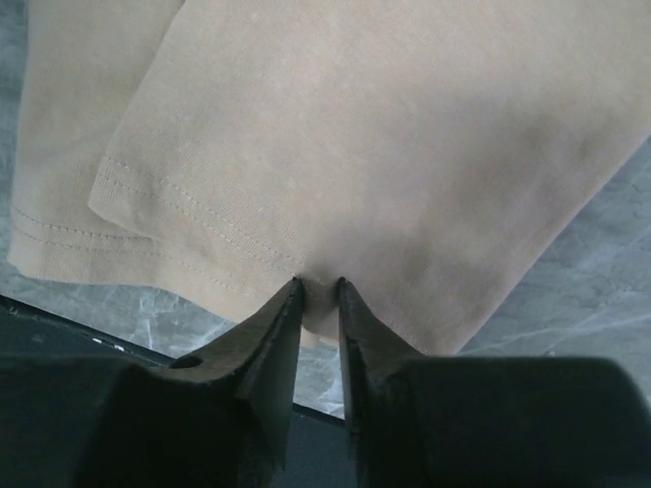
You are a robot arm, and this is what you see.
point column 616, row 38 camera distance = 4.4 inches.
point column 635, row 161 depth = 5.0 inches.
range point column 254, row 286 to point column 112, row 204 = 2.4 inches.
true distance point column 521, row 260 to point column 616, row 38 = 2.8 inches.
point column 543, row 90 or point column 112, row 204 nearer camera = Point column 543, row 90.
